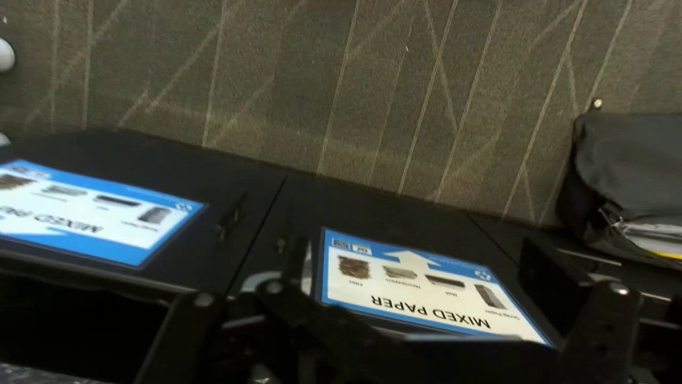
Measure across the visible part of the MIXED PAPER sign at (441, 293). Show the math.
True span ~ 28.5 cm
Endpoints: (320, 264), (526, 314)
Span in the image = sqrt((526 - 320)**2 + (314 - 264)**2) = 212 px
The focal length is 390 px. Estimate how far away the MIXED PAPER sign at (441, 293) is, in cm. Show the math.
Distance from the camera = focal length * true span / span in the image = 390 * 28.5 / 212 = 52.4 cm
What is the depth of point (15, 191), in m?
0.497
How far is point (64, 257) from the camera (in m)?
0.394
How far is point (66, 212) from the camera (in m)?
0.478
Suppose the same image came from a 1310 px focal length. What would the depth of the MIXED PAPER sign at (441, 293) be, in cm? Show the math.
Distance from the camera = focal length * true span / span in the image = 1310 * 28.5 / 212 = 176.1 cm
